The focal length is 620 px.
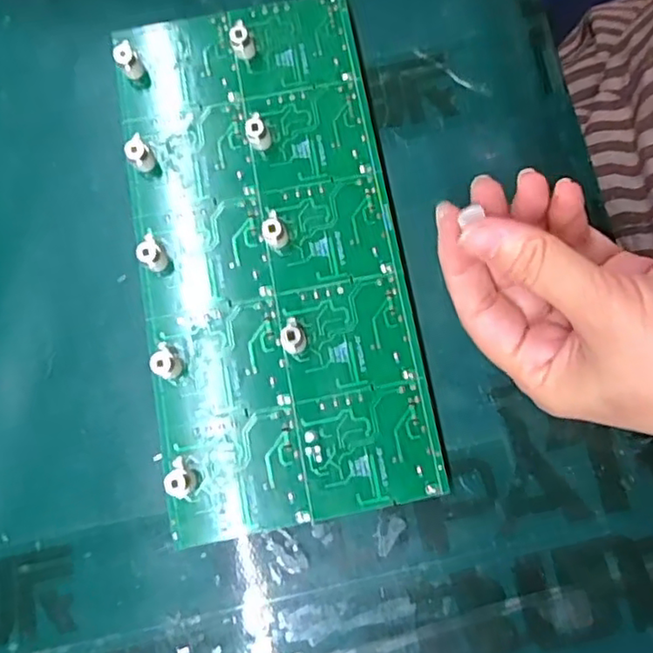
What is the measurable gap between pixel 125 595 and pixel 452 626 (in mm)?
128

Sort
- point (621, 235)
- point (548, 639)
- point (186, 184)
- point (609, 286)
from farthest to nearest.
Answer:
point (621, 235), point (186, 184), point (548, 639), point (609, 286)

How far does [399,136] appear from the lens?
0.913 ft

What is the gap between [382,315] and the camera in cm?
25.5

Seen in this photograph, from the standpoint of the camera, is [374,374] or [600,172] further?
[600,172]

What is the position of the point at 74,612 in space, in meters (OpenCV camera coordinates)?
(-0.096, 0.111, 0.255)

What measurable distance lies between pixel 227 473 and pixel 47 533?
0.256 feet

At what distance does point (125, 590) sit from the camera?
10.01 inches

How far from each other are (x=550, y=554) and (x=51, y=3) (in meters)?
0.341

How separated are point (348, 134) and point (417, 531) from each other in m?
0.171

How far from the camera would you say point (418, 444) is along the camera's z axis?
244 mm

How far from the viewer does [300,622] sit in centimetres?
24.5

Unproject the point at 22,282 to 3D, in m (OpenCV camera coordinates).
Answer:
(-0.131, -0.020, 0.284)

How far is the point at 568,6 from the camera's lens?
2.861ft

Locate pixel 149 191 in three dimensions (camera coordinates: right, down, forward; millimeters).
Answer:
(-77, -60, 280)

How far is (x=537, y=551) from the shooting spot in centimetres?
23.9

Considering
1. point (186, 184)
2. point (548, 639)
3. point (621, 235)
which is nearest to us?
point (548, 639)

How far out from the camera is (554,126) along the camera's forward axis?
27.1 cm

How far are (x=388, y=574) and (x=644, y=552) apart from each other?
0.101m

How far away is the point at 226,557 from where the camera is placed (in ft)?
0.820

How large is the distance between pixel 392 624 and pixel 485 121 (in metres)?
0.217

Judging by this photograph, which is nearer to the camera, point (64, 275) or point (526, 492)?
point (526, 492)

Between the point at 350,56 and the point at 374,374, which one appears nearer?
the point at 374,374
